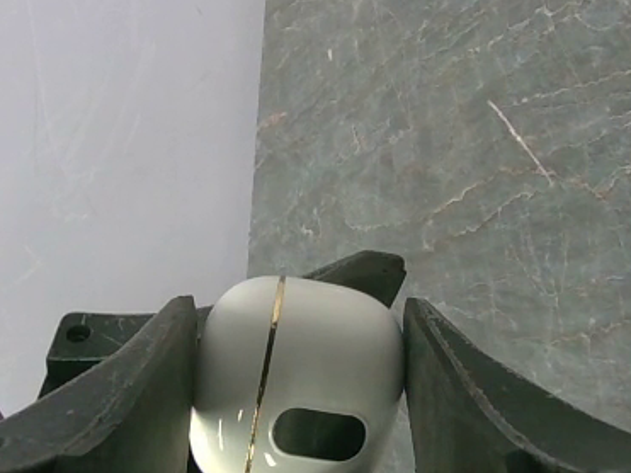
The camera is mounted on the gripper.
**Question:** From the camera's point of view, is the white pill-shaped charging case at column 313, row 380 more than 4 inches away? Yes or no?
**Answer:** Yes.

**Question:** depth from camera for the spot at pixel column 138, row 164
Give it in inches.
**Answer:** The distance between the lens and the spot at pixel column 138, row 164 is 27.8 inches.

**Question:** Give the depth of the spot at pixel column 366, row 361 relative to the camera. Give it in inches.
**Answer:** In this image, the depth of the spot at pixel column 366, row 361 is roughly 5.4 inches.

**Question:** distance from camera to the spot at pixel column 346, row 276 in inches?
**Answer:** Seen from the camera, the spot at pixel column 346, row 276 lies at a depth of 7.3 inches.

